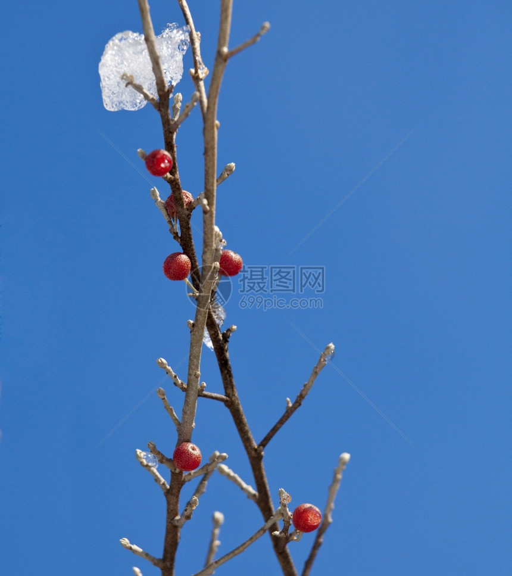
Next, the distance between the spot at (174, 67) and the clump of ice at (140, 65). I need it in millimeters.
About 11 millimeters.
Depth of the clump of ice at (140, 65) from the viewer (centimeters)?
Maybe 21.7 centimeters.
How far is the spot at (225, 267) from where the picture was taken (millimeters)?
218 millimeters or so.
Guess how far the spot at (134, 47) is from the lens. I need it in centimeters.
It's 21.8 centimeters away.
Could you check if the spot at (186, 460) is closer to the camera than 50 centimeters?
yep
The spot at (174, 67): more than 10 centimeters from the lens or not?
yep
